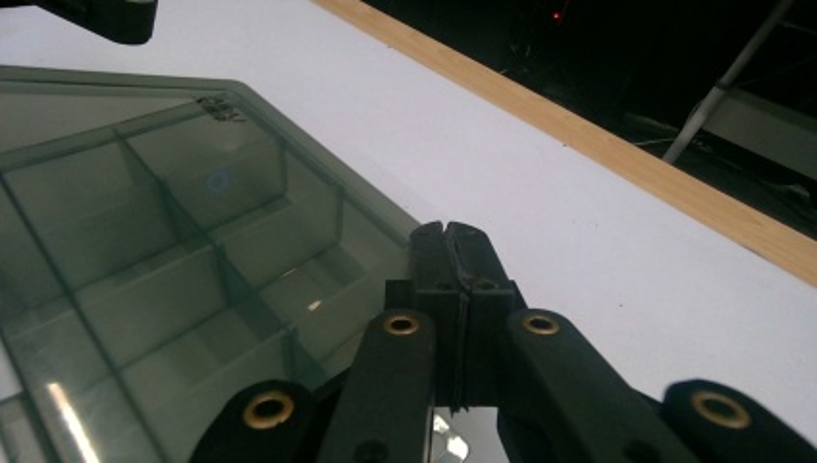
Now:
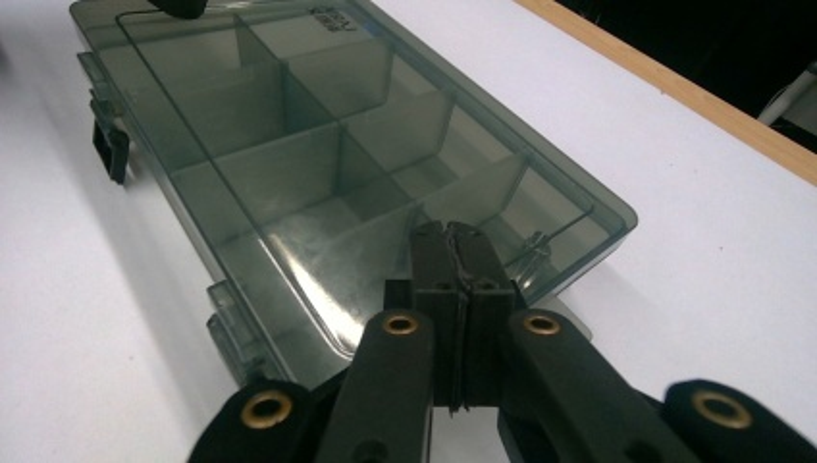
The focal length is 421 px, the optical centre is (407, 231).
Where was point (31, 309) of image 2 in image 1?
out of view
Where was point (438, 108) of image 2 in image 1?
[327, 207]
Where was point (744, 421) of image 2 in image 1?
on the gripper
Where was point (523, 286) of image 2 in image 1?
hidden
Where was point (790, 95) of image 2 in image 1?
[706, 108]
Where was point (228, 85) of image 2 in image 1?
[101, 212]
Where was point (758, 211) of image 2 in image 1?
[656, 259]
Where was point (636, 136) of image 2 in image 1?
[541, 194]
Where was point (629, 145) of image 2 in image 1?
[533, 206]
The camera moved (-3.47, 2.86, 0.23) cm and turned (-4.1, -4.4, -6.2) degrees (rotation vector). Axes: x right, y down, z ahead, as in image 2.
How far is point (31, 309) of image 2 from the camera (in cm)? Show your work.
Match in image 1: out of view, so can't triangulate
Estimated depth: about 14.1 cm
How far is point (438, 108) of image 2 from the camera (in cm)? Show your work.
Match in image 1: (327, 207)
Lens distortion: small
Corrected for the turn = (327, 207) rotated by (4.1, 4.4, 6.2) degrees = (364, 170)
Parallax in x = 364 - 438 = -74 px
Pixels from centre = 364 - 407 = -43 px
Depth = (focal length * move right - pixels from centre * move ahead) / parallax = (421 * (-3.47) - (-43) * 0.23) / (-74) = (-1460.87 - (-9.89)) / (-74) = -1450.98 / (-74) = 19.6 cm
